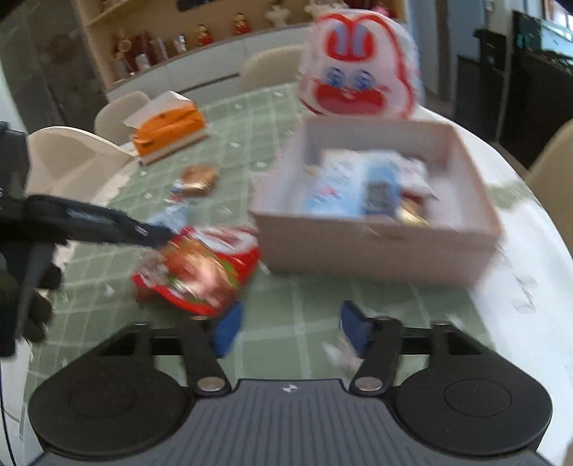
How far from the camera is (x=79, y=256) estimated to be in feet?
1.075

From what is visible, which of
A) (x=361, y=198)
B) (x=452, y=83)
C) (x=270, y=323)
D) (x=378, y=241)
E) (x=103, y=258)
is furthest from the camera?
(x=452, y=83)

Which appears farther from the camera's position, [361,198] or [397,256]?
[361,198]

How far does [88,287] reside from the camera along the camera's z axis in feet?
0.910

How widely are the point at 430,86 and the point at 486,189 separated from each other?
10.816 ft

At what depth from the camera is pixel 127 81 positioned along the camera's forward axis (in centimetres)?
107.6

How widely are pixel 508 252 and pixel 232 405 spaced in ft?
0.923

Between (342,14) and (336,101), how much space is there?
0.520 ft

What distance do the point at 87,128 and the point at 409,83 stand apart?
1.810 meters

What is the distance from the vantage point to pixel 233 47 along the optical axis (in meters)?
1.045

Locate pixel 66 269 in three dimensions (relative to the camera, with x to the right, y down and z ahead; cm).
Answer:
(-35.7, 4.4, 31.5)

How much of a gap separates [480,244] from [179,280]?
0.239 meters

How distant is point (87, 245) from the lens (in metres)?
0.343

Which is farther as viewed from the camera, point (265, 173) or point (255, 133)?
point (255, 133)

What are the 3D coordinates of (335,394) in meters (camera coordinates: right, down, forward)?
(0.010, 0.035, 0.054)

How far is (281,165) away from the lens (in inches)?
10.09

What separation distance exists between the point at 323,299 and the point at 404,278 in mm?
70

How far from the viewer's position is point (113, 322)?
0.764ft

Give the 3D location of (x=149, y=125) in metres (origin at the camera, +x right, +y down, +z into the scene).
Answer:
(-0.296, -0.243, 0.467)

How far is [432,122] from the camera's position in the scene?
0.906 feet

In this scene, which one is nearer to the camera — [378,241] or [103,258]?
[378,241]

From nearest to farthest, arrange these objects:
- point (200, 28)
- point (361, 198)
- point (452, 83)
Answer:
point (361, 198)
point (200, 28)
point (452, 83)

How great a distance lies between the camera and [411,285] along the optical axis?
0.207 meters
